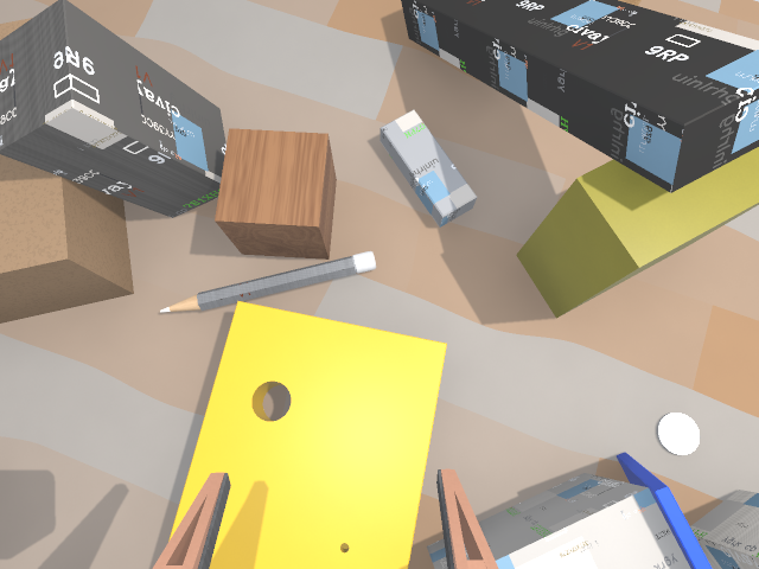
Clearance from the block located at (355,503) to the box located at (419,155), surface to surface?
2.8in.

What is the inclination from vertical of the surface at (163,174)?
0 deg.

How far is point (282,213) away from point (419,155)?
3.7in.

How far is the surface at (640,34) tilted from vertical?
59 deg.

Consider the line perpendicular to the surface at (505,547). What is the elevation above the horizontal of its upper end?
0 deg.

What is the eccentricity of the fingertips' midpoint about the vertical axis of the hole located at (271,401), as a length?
1.9in.

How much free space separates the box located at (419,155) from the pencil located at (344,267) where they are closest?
1.7in.

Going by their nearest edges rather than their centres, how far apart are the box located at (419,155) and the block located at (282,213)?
1.4in.

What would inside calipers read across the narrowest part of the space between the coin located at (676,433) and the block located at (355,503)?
4.7in.

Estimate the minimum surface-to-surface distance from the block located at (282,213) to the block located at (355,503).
1.3in.

